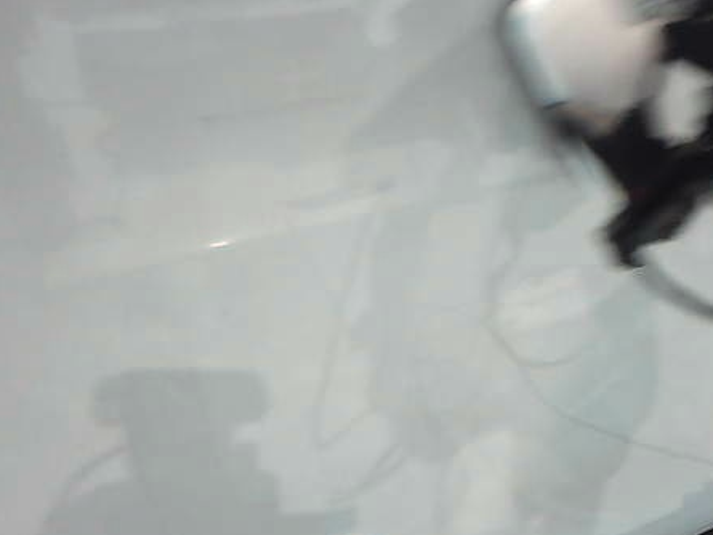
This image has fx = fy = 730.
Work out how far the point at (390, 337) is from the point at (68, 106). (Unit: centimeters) around 19.0 cm
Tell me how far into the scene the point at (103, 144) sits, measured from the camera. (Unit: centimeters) around 29.1 cm
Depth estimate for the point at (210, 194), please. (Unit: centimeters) around 31.5 cm
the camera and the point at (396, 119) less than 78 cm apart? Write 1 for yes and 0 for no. 1
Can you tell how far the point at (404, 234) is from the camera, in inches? around 14.1 in
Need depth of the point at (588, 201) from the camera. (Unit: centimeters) around 39.6 cm
